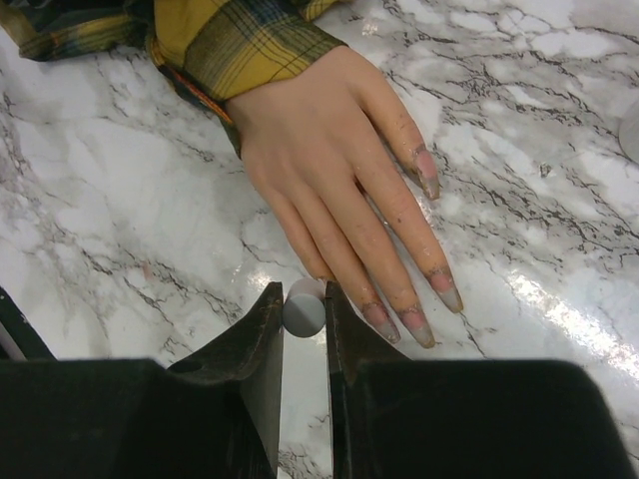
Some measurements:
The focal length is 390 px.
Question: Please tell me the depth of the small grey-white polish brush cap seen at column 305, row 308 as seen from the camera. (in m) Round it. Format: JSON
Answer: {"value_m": 0.13}

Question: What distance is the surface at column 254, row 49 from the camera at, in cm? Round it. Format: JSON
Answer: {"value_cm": 19}

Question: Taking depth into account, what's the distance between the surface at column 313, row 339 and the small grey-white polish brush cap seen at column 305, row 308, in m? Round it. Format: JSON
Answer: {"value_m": 0.09}

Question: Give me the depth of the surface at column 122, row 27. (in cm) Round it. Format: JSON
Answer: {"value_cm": 25}

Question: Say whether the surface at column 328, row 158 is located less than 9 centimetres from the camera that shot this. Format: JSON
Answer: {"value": false}

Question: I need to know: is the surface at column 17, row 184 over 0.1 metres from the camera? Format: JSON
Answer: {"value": true}

